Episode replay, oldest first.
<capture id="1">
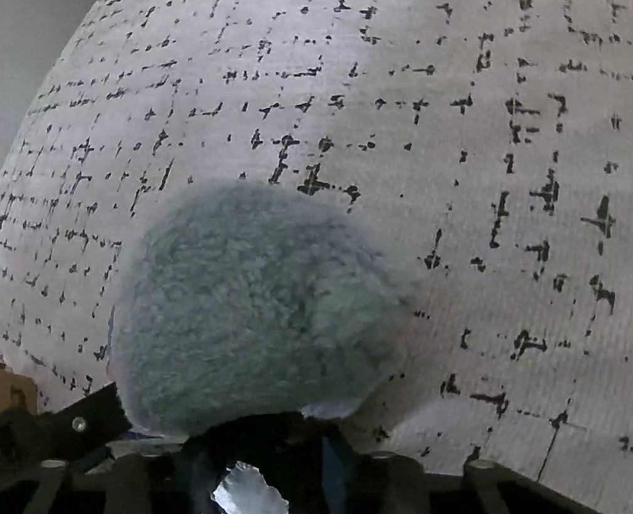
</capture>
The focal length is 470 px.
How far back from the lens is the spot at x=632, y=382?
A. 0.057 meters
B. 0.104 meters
B
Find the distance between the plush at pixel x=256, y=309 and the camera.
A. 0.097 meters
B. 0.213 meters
A
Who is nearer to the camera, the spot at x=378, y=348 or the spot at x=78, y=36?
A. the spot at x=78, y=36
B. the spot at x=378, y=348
B
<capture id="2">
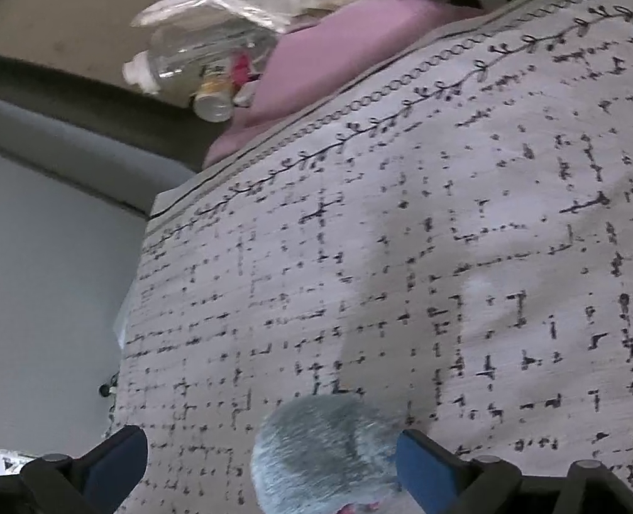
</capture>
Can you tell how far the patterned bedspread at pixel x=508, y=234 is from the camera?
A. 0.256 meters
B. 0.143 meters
A
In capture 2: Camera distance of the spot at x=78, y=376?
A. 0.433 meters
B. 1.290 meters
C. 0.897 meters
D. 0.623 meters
B
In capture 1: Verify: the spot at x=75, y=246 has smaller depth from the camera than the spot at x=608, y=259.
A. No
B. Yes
A
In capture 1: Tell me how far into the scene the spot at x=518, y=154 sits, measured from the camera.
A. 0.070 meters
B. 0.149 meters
B
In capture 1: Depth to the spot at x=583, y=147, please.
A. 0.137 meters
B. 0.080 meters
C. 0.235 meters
A
